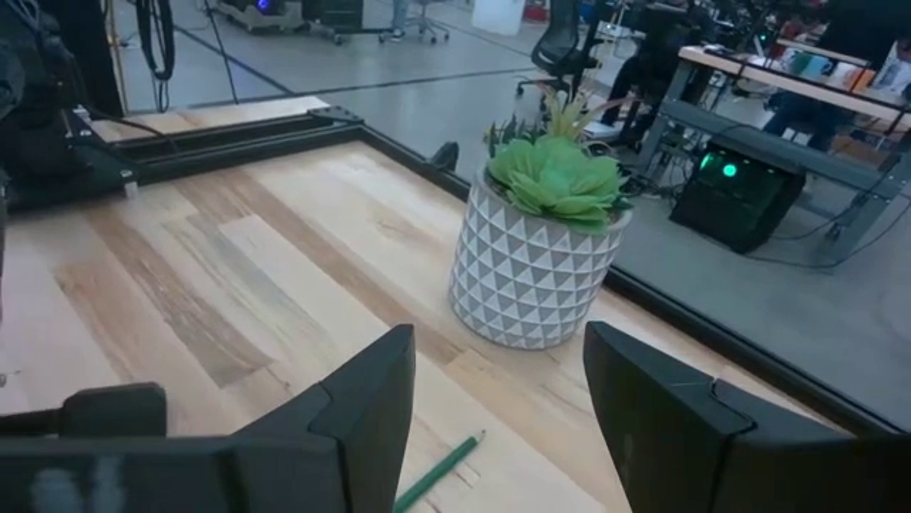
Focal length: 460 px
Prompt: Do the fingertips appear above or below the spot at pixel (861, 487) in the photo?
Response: above

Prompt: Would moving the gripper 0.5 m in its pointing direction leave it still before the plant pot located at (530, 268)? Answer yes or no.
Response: no

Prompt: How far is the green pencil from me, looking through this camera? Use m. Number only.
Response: 0.300

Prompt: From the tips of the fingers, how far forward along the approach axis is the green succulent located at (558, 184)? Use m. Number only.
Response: 0.234

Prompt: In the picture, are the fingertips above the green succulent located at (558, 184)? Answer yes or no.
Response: no

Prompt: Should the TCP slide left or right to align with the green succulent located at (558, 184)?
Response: right

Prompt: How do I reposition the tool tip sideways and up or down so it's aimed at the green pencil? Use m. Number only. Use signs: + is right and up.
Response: (-0.019, -0.178)

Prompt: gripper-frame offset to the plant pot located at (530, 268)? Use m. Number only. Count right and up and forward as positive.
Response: (0.044, -0.075, 0.229)

